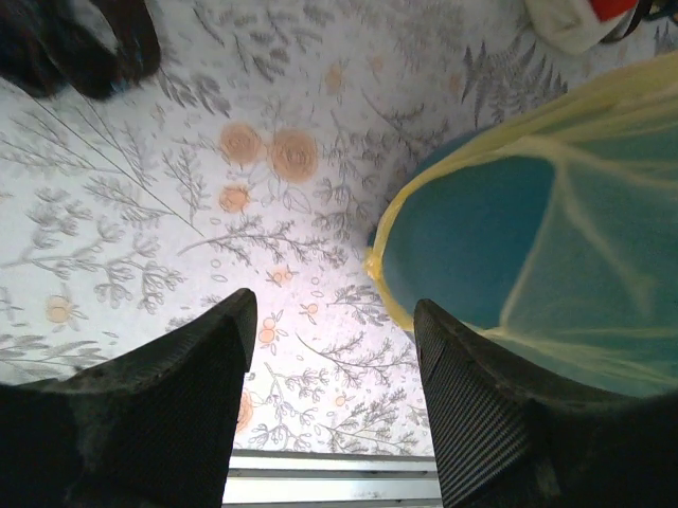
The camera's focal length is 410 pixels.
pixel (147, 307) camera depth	283 mm
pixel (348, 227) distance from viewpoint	339 mm
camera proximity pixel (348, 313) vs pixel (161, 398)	pixel (161, 398)
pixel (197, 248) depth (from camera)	292 mm
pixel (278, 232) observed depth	315 mm
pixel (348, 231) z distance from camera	340 mm
